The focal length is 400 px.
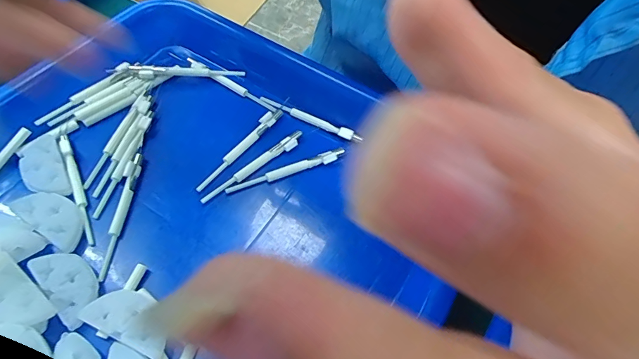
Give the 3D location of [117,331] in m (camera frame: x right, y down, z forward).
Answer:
(-0.084, 0.063, 0.165)

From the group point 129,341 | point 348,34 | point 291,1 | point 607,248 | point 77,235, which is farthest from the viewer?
point 291,1

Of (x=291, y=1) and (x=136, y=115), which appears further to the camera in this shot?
(x=291, y=1)

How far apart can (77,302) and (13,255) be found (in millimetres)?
38

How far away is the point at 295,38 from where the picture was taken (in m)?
1.33

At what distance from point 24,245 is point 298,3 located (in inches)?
54.02

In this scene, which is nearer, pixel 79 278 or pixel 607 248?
pixel 607 248

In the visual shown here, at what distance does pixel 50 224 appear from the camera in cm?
19.2

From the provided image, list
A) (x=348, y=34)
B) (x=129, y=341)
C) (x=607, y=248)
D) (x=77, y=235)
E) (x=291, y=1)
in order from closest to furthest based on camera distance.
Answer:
(x=607, y=248), (x=129, y=341), (x=77, y=235), (x=348, y=34), (x=291, y=1)

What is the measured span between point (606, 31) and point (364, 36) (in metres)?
0.11

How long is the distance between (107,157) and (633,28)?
0.24 meters

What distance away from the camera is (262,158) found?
226mm

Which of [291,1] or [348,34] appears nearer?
[348,34]

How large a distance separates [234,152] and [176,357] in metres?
0.11

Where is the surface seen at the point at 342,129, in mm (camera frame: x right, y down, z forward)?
(14, -30, 238)

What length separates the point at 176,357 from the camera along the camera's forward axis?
17.1 centimetres

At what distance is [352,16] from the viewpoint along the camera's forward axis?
20.6 cm

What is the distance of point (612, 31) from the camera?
0.422 ft

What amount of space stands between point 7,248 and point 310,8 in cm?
136.8

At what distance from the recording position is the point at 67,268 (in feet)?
0.59

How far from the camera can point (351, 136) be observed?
0.24m

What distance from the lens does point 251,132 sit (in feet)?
0.77

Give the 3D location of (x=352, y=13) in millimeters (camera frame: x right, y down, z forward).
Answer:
(17, -86, 205)
